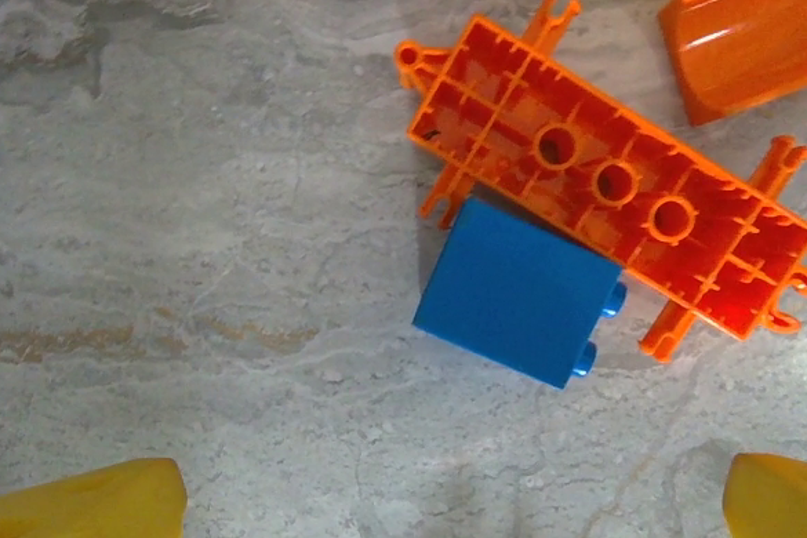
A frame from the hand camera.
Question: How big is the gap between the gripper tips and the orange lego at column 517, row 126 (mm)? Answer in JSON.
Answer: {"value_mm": 83}

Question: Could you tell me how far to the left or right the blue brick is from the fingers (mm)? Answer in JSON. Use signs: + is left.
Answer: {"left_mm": -14}

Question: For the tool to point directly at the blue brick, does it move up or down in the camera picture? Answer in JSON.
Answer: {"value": "up"}

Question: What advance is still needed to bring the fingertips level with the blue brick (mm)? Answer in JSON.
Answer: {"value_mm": 40}

